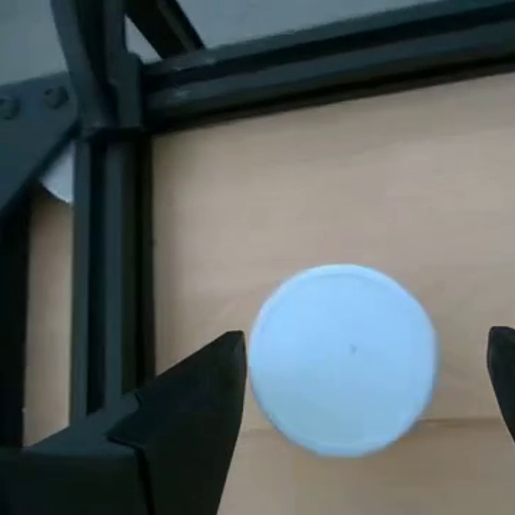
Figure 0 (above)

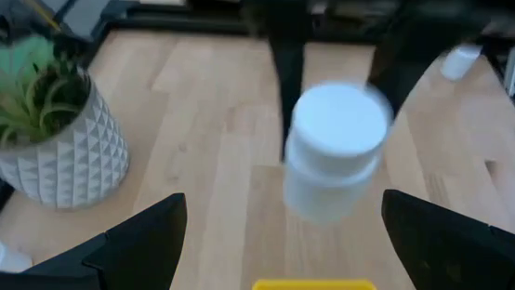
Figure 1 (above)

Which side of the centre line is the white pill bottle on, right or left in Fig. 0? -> right
